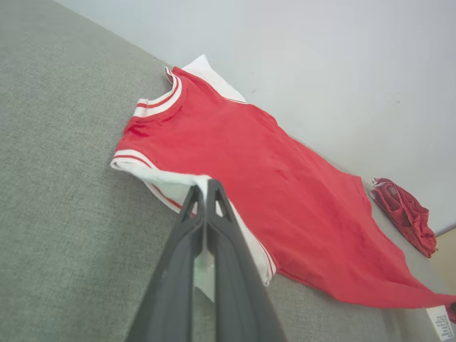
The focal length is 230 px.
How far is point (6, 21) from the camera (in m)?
0.238
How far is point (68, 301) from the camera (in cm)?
12.7
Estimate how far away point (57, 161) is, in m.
0.167
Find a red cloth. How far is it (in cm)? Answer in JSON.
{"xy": [399, 204], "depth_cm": 47.8}
